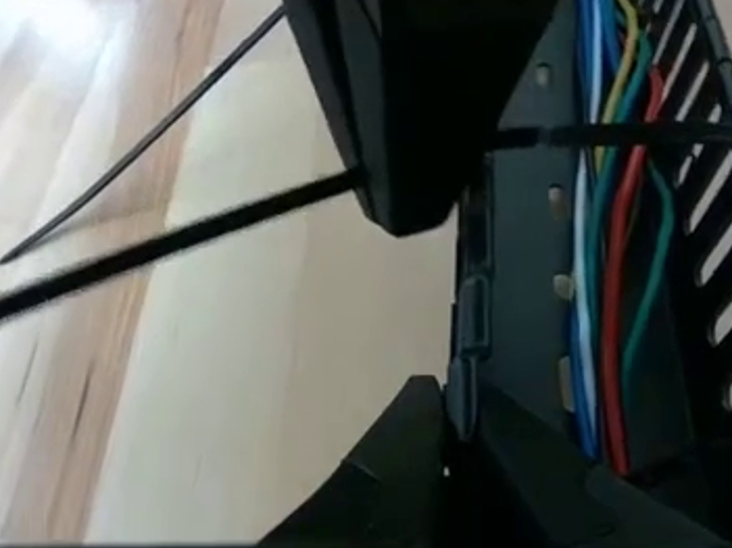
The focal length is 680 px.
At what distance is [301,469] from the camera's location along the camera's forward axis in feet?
0.531

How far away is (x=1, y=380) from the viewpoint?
0.634ft

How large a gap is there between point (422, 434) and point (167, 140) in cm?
18.8

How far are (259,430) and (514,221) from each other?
0.083 m

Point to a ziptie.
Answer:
(712,136)

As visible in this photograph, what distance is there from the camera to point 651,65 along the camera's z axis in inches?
7.31

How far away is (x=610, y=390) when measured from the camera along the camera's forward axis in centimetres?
14.6

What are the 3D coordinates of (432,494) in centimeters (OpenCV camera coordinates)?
(0.7, 2.2, 6.6)

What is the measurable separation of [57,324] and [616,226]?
159 millimetres

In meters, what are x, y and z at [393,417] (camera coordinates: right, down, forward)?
(0.004, 0.019, 0.087)

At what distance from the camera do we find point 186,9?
28.6cm

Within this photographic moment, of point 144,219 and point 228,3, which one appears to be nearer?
point 144,219

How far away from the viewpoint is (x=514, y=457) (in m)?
0.075

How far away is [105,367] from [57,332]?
23mm

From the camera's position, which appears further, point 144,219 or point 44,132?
point 44,132

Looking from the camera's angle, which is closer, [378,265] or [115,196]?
[378,265]

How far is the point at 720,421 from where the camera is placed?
137 mm

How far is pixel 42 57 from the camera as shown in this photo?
285 millimetres
